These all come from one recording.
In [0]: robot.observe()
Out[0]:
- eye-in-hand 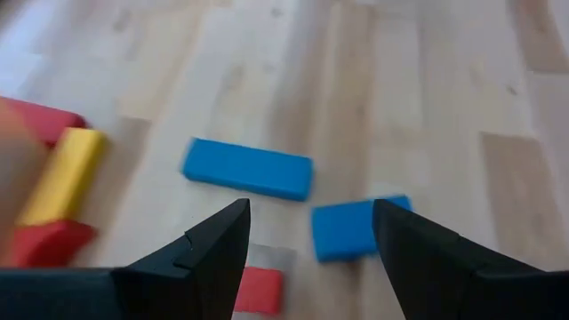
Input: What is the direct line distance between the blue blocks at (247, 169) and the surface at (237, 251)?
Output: 11.8 centimetres.
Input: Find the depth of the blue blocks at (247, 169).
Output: 20.2 centimetres.
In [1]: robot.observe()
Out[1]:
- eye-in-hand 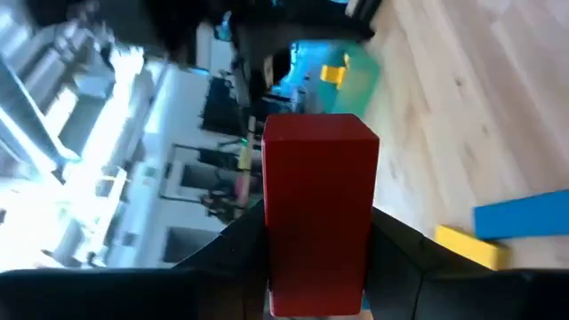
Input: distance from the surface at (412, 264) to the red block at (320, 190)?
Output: 2.8 centimetres.
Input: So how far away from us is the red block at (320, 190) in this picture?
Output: 7.8 centimetres.
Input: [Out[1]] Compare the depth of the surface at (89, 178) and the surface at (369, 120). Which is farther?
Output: The surface at (89, 178).
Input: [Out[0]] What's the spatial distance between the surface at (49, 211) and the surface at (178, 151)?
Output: 9.1 centimetres.
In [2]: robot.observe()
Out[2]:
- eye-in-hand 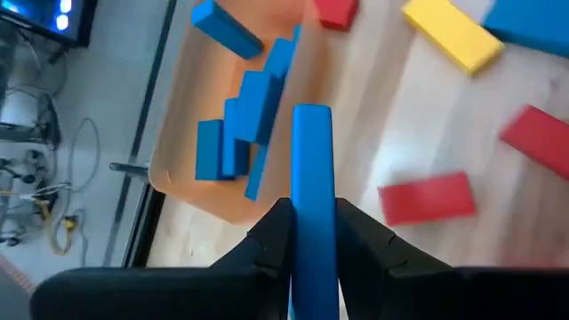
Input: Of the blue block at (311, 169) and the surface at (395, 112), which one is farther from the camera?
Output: The surface at (395, 112).
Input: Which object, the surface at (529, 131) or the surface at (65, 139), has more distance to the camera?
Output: The surface at (65, 139).
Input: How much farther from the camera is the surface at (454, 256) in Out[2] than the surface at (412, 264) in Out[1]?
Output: 14.2 centimetres.
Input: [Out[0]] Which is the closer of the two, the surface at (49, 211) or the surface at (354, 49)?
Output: The surface at (49, 211).
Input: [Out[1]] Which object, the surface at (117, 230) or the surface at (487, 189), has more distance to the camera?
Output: The surface at (117, 230).
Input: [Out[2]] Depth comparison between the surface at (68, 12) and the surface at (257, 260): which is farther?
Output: The surface at (68, 12).
